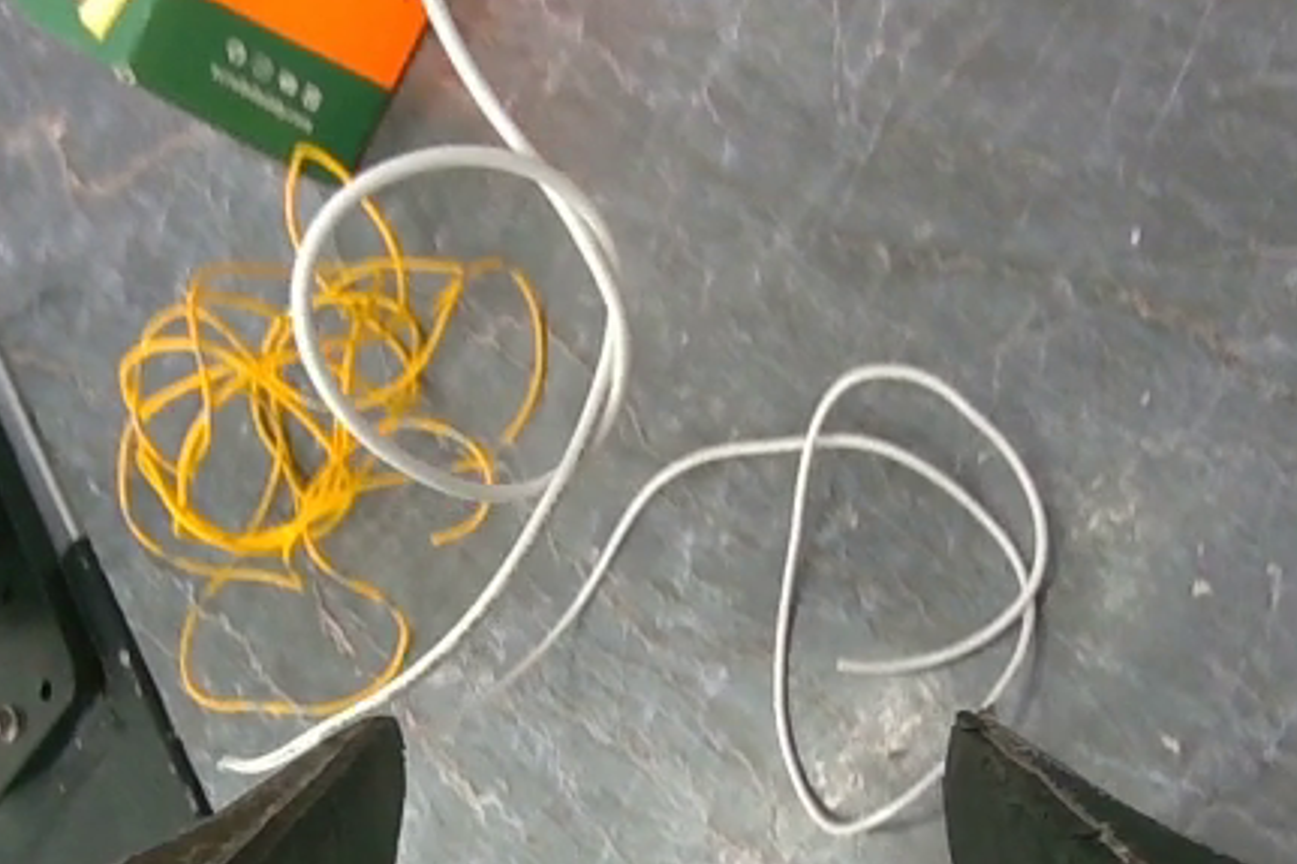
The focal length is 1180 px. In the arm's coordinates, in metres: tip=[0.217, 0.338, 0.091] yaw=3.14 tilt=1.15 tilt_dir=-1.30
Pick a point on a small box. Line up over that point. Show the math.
Small box: at (260, 4)
Spot straight below the gripper: (893, 773)
Offset right in the picture ≈ -0.125 m
Offset up in the picture ≈ 0.179 m
Picture right, in the arm's axes = (cos(yaw), sin(yaw)) = (cos(3.14), sin(3.14)) = (-1.000, 0.002)
Picture up, in the arm's axes = (-sin(yaw), cos(yaw)) = (-0.002, -1.000)
Move = offset right × picture right + offset up × picture up = -0.125 × (-1.000, 0.002) + 0.179 × (-0.002, -1.000) = (0.125, -0.179) m
Target = tip + move = (0.217, 0.338) + (0.125, -0.179) = (0.342, 0.159) m
Distance to move = √(0.125² + (-0.179)²) = 0.218 m
Lined up already (within 0.02 m)? 0.218 ≥ 0.02, so no
